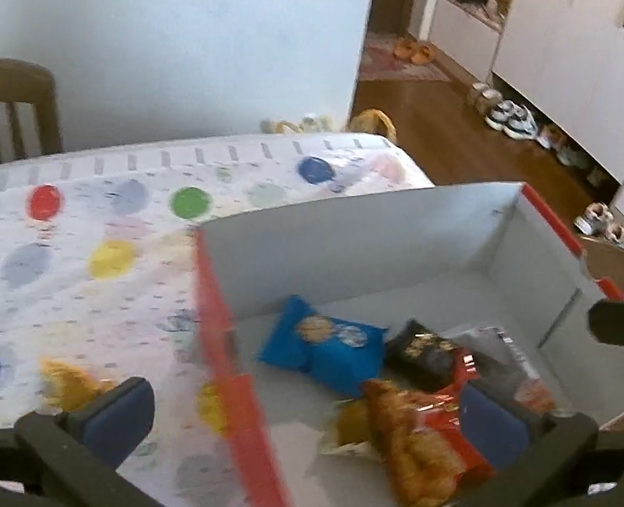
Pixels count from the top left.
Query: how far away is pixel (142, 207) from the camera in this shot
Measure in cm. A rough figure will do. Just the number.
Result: 46
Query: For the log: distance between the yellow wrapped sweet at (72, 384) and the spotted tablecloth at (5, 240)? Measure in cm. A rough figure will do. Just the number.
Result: 20
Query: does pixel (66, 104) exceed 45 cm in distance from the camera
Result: yep
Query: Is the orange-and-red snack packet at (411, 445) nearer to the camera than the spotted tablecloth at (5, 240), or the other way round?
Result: orange-and-red snack packet
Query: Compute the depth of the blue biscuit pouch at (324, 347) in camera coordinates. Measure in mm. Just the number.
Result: 334
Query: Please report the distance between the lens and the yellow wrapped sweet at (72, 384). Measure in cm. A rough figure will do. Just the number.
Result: 29
